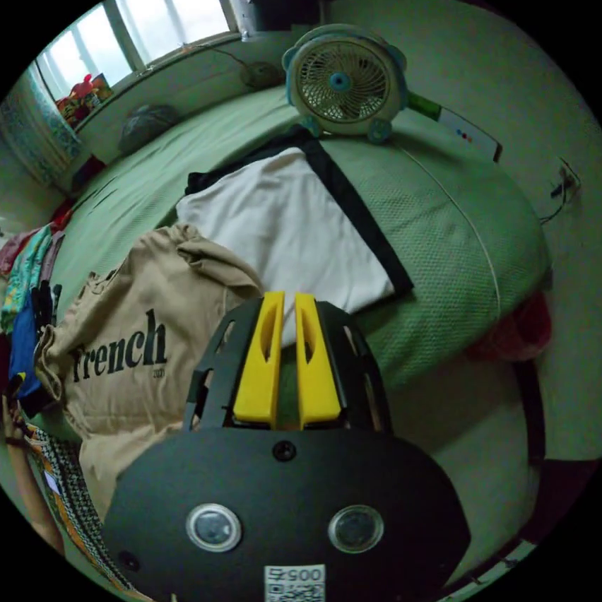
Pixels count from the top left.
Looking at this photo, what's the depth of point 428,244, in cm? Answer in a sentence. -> From the lens, point 428,244 is about 26.1 centimeters away.
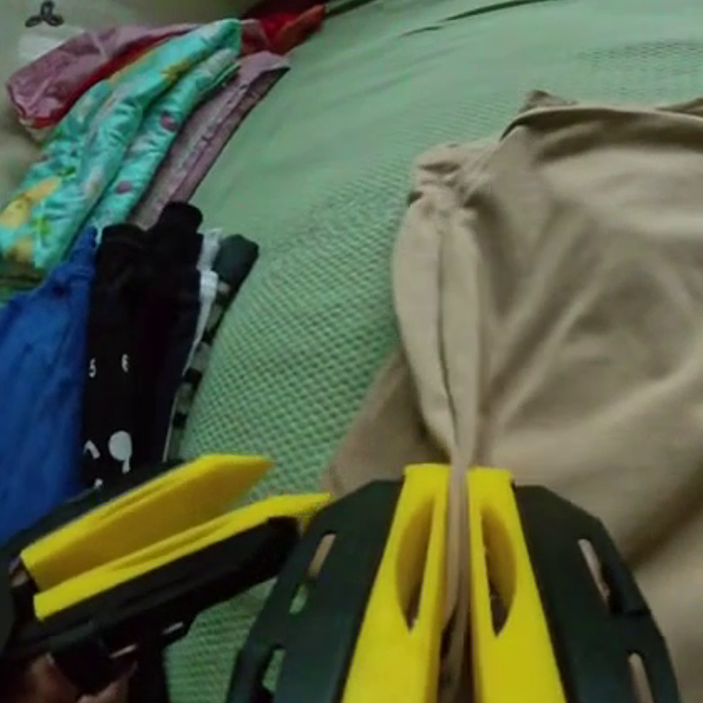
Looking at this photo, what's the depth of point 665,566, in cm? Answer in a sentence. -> From the lens, point 665,566 is about 12.6 centimeters away.
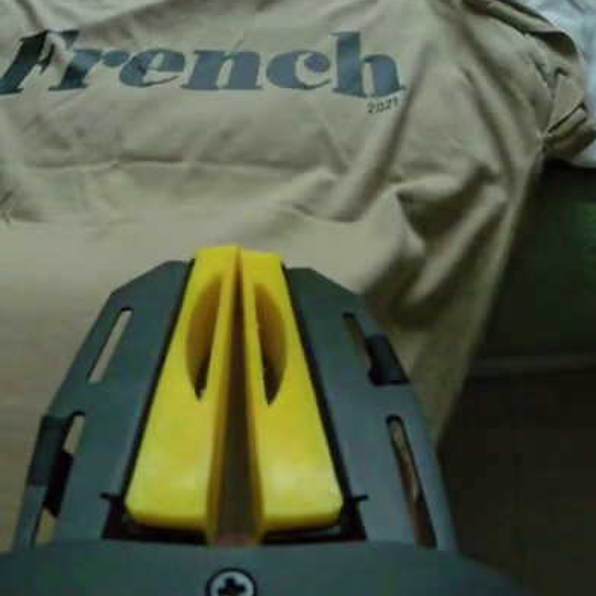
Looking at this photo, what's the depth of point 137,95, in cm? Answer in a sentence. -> From the lens, point 137,95 is about 30.1 centimeters away.
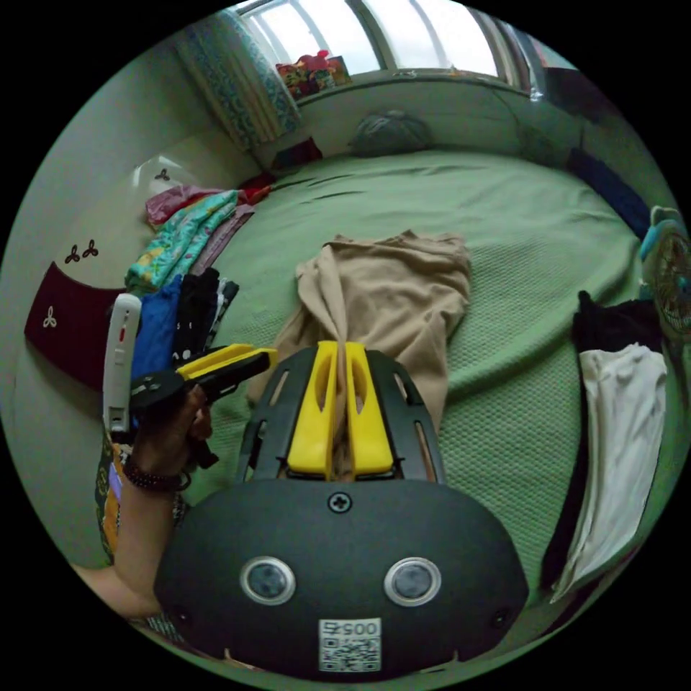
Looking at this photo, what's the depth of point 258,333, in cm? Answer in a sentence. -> From the lens, point 258,333 is about 33.2 centimeters away.
